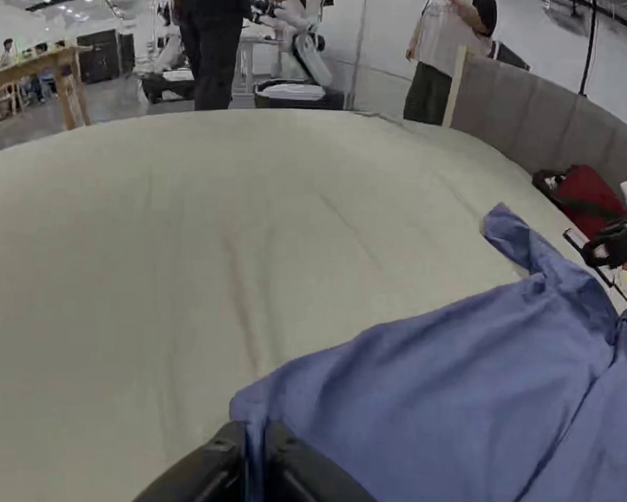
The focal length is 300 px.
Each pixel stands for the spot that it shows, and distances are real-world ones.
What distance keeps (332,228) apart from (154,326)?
0.20m

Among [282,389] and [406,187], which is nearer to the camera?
[282,389]

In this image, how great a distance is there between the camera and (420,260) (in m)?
0.30

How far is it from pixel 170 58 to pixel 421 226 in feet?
11.79

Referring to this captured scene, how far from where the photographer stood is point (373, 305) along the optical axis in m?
0.24

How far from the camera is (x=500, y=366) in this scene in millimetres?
192

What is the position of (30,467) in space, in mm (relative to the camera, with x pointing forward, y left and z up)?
(78, 151, -116)

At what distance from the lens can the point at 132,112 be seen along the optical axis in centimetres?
257.9

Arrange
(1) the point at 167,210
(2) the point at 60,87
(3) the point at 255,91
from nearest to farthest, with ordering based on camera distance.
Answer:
(1) the point at 167,210 → (2) the point at 60,87 → (3) the point at 255,91

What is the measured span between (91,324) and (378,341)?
0.20m

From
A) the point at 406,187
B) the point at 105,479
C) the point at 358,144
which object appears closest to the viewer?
the point at 105,479

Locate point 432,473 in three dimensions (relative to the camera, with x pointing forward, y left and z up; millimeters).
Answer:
(129, -74, -119)

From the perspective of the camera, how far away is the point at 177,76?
2741 mm

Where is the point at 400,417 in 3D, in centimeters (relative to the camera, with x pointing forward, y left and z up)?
(15.2, -5.5, -9.4)

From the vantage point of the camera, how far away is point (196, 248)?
25.4 cm

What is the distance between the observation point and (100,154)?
430 millimetres

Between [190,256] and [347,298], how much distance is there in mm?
139

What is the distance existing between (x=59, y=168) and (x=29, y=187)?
0.07m

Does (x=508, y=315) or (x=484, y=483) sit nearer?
(x=484, y=483)

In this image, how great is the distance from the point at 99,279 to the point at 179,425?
0.15 metres

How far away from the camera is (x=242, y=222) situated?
299 mm

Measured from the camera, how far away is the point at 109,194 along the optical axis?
1.034 feet

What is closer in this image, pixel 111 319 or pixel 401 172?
pixel 111 319
